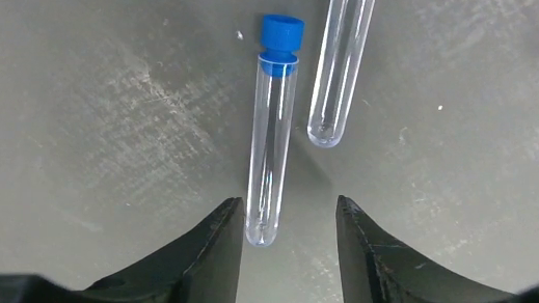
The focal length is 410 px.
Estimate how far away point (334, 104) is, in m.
0.14
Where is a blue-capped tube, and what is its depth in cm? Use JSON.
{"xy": [281, 30], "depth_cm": 11.8}
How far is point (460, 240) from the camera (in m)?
0.17
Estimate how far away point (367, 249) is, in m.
0.09
